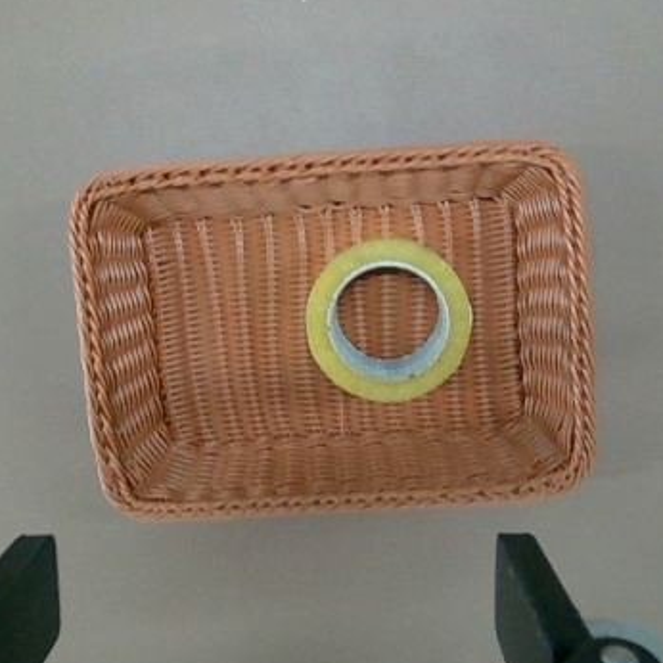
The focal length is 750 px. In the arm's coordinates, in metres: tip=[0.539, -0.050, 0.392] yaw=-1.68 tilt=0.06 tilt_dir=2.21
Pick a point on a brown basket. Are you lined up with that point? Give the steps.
Brown basket: at (198, 261)
Where the gripper would land: (332, 298)
Error right in the picture ≈ -0.101 m
Error up in the picture ≈ 0.021 m
Picture right, in the arm's axes = (cos(yaw), sin(yaw)) = (cos(-1.68), sin(-1.68)) = (-0.109, -0.994)
Picture up, in the arm's axes = (-sin(yaw), cos(yaw)) = (0.994, -0.109)
Move = error right × picture right + error up × picture up = -0.101 × (-0.109, -0.994) + 0.021 × (0.994, -0.109) = (0.032, 0.098) m
Target = tip + move = (0.539, -0.050) + (0.032, 0.098) = (0.571, 0.048) m
Distance to move = √(0.032² + 0.098²) = 0.103 m
Lined up (within 0.02 m)? 0.103 ≥ 0.02, so no
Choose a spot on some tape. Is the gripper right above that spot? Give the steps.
Tape: at (365, 376)
Where the gripper would land: (332, 298)
Error right in the picture ≈ 0.021 m
Error up in the picture ≈ -0.053 m
Picture right, in the arm's axes = (cos(yaw), sin(yaw)) = (cos(-1.68), sin(-1.68)) = (-0.109, -0.994)
Picture up, in the arm's axes = (-sin(yaw), cos(yaw)) = (0.994, -0.109)
Move = error right × picture right + error up × picture up = 0.021 × (-0.109, -0.994) + (-0.053) × (0.994, -0.109) = (-0.055, -0.015) m
Target = tip + move = (0.539, -0.050) + (-0.055, -0.015) = (0.484, -0.065) m
Distance to move = √((-0.055)² + (-0.015)²) = 0.057 m
Lined up (within 0.02 m)? 0.057 ≥ 0.02, so no
